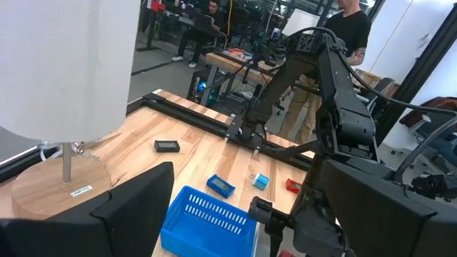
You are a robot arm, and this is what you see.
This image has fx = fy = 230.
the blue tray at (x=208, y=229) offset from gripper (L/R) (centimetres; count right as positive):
-5.3
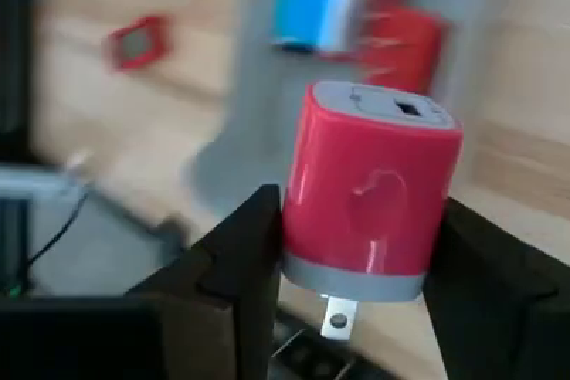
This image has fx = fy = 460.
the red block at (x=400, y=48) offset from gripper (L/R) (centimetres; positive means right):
3.3
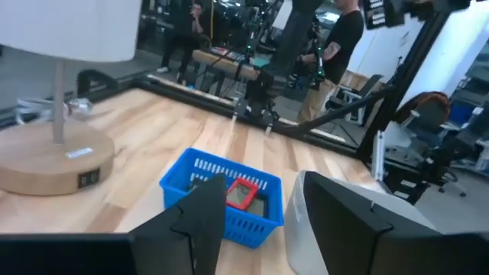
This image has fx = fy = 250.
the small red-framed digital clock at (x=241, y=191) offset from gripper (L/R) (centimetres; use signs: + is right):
-1.7
